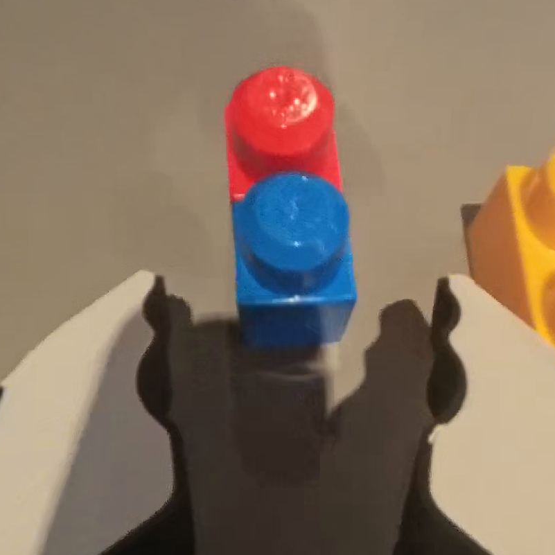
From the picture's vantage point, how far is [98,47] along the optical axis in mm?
227

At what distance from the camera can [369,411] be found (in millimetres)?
168

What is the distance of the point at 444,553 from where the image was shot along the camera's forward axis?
0.07m

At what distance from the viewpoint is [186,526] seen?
73 mm

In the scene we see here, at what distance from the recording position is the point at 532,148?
207 millimetres
